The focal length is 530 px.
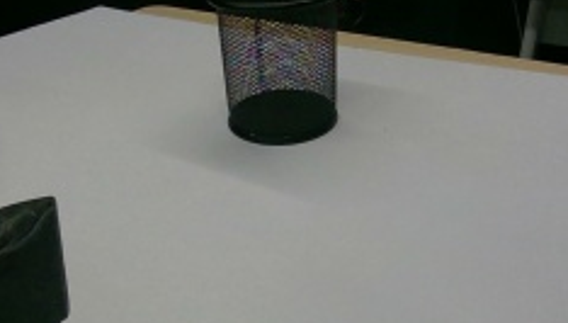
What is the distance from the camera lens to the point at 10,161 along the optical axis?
0.372 metres

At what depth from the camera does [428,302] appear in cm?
23.9

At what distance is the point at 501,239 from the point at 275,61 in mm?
171

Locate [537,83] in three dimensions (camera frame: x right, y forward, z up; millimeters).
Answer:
(206, 434, 63)

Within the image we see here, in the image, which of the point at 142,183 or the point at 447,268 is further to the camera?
the point at 142,183

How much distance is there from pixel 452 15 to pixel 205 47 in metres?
1.667

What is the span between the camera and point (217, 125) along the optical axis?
405 millimetres

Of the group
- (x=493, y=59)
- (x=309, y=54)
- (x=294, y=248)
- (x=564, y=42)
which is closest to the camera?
(x=294, y=248)

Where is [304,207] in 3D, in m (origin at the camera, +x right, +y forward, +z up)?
(0.012, 0.306, -0.027)

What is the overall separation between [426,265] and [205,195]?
138 millimetres

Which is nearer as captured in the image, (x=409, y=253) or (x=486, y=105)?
(x=409, y=253)

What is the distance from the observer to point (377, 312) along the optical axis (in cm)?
23.6

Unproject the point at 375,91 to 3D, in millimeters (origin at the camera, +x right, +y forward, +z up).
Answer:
(75, 441, 58)

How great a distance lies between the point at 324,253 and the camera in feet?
0.888

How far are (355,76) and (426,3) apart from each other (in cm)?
172.3

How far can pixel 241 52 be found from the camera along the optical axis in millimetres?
346

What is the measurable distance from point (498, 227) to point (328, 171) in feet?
0.351

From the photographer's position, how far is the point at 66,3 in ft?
5.093

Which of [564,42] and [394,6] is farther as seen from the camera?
[394,6]

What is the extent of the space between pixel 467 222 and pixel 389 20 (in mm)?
1976

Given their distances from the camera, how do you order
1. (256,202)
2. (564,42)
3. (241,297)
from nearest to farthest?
(241,297)
(256,202)
(564,42)

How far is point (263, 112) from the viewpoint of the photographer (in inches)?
14.24

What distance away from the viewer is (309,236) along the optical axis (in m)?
0.283
